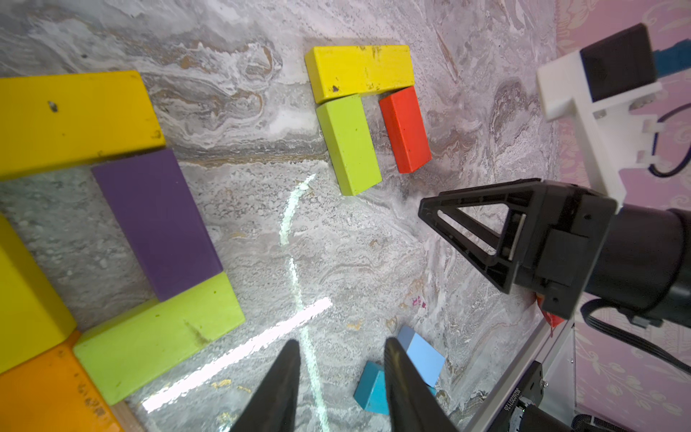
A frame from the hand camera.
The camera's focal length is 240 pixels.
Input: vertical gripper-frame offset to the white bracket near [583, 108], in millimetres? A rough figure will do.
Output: 75 mm up
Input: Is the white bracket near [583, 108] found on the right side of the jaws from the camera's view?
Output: Yep
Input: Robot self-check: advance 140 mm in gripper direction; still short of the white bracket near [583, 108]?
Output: Nope
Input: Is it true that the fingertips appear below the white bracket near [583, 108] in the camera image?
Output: Yep
